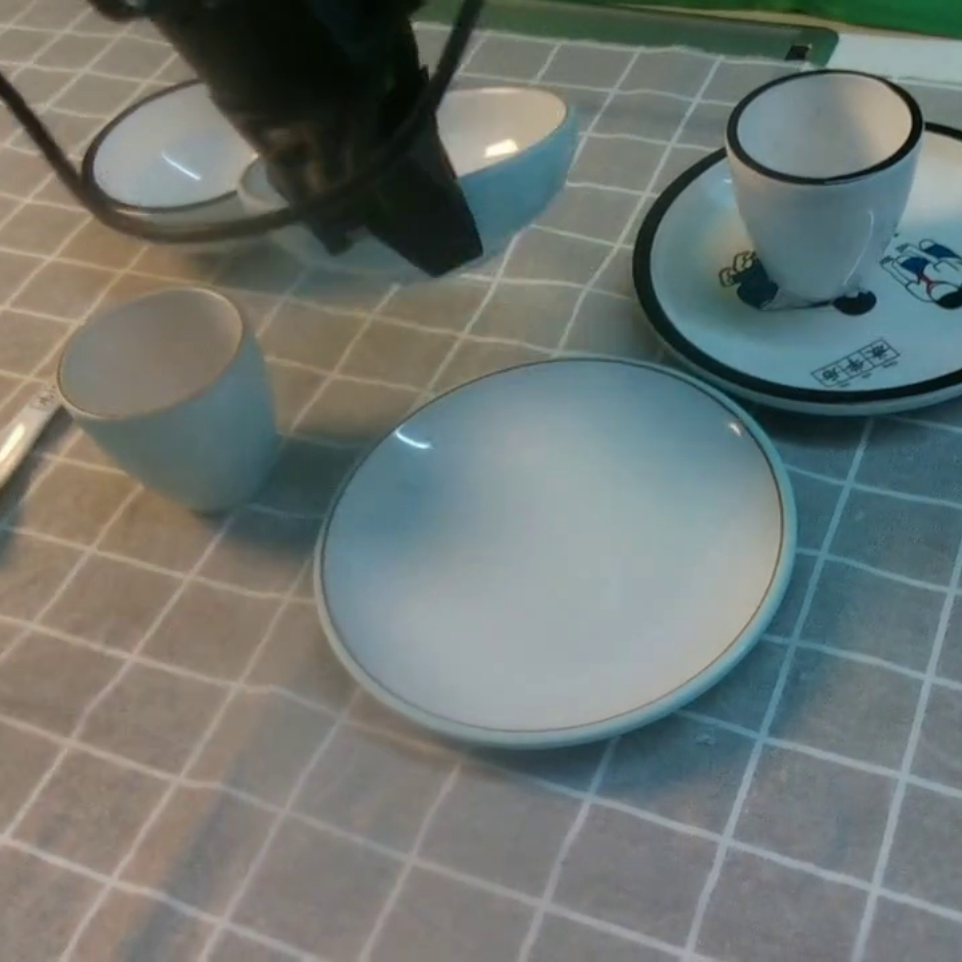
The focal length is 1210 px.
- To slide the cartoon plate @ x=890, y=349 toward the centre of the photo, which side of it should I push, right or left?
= right
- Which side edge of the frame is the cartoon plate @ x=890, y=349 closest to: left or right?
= right
